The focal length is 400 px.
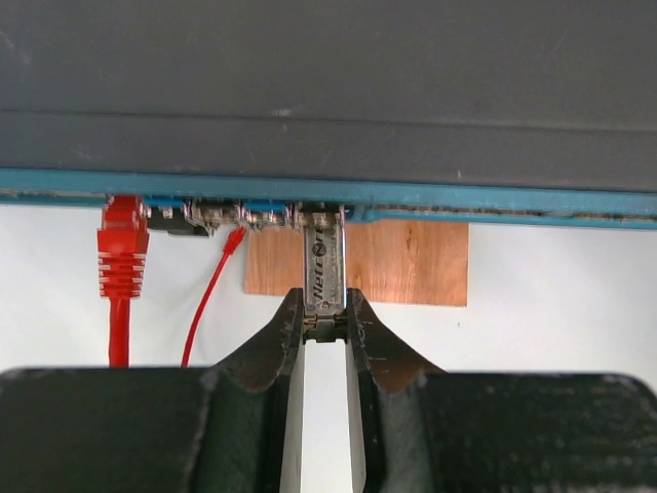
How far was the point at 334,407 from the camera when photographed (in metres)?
0.40

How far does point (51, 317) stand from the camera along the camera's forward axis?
0.42 metres

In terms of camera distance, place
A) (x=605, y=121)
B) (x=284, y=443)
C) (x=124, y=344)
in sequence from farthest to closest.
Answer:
(x=124, y=344) → (x=605, y=121) → (x=284, y=443)

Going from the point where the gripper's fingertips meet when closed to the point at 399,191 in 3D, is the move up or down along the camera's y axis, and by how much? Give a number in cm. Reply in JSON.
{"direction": "up", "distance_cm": 3.3}

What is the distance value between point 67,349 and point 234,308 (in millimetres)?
183

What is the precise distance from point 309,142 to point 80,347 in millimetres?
424

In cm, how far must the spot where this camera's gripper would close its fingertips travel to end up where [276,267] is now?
26.1

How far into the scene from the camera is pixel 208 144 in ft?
0.34

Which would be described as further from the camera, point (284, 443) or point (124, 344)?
point (124, 344)

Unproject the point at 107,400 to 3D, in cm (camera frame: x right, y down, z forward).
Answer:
(-1.8, 1.2, 3.2)

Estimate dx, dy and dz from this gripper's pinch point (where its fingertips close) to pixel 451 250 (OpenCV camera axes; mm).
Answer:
(120, -17, 247)

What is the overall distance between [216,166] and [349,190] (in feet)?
0.12

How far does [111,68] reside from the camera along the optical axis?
0.11 m

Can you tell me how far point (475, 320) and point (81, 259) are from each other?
16.36 inches

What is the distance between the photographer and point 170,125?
0.347 feet

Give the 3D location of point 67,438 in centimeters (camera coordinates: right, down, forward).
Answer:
(-2.0, 1.5, 3.1)

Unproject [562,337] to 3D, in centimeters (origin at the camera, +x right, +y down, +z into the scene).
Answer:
(22.8, 8.7, 39.3)

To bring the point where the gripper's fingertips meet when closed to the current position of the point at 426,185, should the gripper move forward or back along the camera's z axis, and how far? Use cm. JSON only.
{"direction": "back", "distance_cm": 4.6}

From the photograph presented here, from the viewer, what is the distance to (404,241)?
398mm

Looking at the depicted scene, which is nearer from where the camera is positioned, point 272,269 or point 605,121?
point 605,121

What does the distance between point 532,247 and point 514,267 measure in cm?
2.8

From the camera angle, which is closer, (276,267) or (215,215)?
(215,215)

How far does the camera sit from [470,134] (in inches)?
4.08

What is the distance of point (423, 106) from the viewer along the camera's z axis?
104 millimetres

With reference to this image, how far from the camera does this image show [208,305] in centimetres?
41.2

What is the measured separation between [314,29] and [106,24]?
5.7 centimetres

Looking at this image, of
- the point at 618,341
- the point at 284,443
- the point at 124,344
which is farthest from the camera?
the point at 618,341
